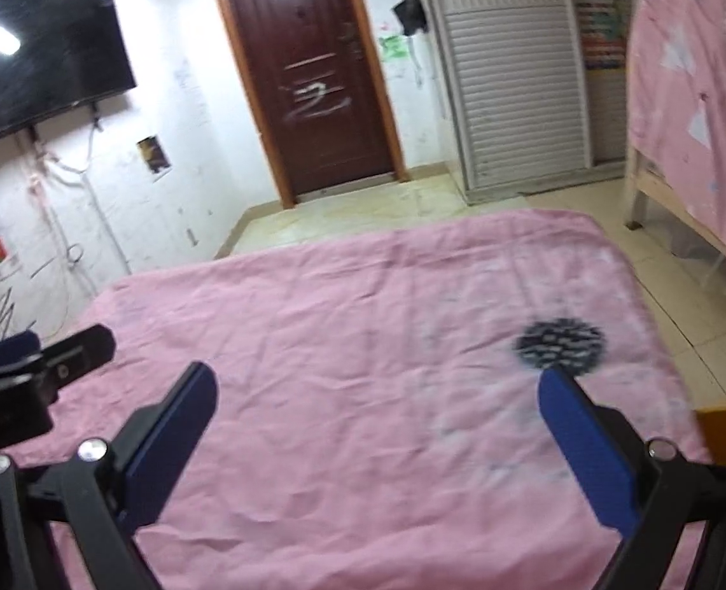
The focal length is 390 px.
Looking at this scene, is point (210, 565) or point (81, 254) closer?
point (210, 565)

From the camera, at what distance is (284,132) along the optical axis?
248.3cm

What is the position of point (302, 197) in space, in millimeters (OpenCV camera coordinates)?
(-440, -699, 2750)

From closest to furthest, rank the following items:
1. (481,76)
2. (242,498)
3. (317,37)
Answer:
(242,498)
(481,76)
(317,37)

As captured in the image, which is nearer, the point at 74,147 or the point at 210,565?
the point at 210,565

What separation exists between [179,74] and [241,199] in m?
1.028

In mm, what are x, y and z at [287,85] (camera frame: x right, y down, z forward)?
(-514, -1382, 2311)

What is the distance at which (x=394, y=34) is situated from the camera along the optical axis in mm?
2035

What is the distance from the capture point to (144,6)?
150.9 centimetres

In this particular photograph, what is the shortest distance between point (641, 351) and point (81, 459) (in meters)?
0.248

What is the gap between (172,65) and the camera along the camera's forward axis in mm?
1869

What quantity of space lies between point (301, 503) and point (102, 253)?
150.4 centimetres

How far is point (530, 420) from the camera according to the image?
0.175 meters

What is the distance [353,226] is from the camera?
222.4cm

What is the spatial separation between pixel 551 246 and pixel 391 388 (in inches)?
6.70

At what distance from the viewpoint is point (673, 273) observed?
117.4 centimetres

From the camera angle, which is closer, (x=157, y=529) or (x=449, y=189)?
(x=157, y=529)

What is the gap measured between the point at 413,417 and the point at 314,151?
8.586ft

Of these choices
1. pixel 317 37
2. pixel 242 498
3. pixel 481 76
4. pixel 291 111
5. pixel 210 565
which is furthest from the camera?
pixel 291 111

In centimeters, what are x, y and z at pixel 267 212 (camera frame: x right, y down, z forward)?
(-70.1, -59.2, 276.6)

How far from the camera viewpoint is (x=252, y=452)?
206 mm

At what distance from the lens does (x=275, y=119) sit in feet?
7.972

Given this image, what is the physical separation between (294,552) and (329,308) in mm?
183
